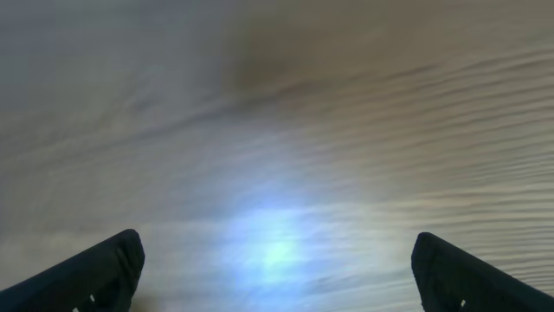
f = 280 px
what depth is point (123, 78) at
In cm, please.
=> 27.6 centimetres
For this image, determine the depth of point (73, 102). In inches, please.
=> 11.0 inches
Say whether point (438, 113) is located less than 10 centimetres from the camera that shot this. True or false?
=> false
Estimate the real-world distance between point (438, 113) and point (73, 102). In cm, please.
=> 35.5 centimetres
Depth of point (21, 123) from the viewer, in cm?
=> 28.2 centimetres
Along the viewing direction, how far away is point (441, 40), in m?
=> 0.263 metres
